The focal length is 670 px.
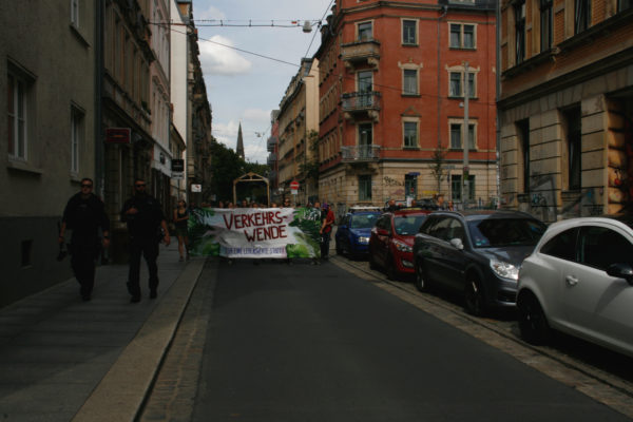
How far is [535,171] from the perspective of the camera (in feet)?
64.7

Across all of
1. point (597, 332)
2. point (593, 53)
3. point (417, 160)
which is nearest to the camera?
point (597, 332)

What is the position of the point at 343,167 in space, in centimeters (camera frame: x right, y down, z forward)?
(211, -343, 5272)

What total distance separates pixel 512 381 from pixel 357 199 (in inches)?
1733

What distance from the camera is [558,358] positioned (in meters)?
7.11

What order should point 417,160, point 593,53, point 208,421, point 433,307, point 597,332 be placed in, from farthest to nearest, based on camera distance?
point 417,160
point 593,53
point 433,307
point 597,332
point 208,421

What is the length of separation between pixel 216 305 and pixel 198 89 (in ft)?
210

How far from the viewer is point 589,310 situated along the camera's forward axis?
654 cm

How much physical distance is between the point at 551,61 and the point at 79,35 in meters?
12.3

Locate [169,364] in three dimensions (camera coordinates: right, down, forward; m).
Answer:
(-1.48, 1.54, 6.75)

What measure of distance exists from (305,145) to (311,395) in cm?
7027

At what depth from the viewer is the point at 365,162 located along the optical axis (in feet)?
164

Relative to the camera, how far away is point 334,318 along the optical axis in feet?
31.6

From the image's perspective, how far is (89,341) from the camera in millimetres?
7328

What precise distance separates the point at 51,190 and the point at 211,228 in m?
7.55

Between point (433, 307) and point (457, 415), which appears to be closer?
point (457, 415)

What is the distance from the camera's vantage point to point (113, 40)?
20.0 meters

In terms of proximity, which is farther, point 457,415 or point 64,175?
point 64,175

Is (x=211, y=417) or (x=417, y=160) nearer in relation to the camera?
(x=211, y=417)

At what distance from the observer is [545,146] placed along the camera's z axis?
1908cm

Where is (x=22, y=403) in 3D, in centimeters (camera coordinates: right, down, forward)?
(-217, 142, 497)

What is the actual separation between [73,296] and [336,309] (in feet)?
14.0

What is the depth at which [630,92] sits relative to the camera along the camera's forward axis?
50.8 ft
